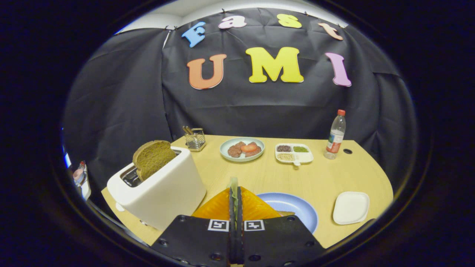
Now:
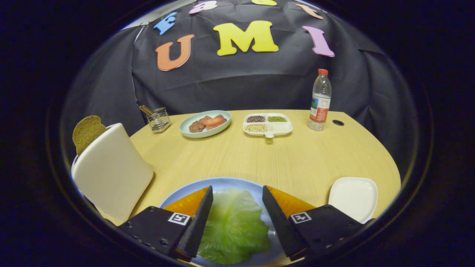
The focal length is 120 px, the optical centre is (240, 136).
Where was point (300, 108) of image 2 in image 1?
[318, 137]
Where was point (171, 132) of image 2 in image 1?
[208, 152]
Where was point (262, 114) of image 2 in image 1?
[289, 144]
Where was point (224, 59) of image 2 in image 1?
[255, 86]
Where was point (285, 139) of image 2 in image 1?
[307, 166]
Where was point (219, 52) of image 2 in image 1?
[250, 79]
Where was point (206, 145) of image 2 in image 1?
[247, 168]
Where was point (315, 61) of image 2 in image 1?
[334, 91]
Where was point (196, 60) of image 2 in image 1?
[228, 83]
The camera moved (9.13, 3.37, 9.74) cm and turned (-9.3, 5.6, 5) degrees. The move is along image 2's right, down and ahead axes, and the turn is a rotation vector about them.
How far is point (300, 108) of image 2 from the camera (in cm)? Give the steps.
In image 1: (318, 137)
Lens distortion: too large to triangulate
Estimated depth: about 66.3 cm
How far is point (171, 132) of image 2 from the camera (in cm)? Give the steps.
In image 1: (208, 152)
Lens distortion: too large to triangulate
Estimated depth: about 44.8 cm
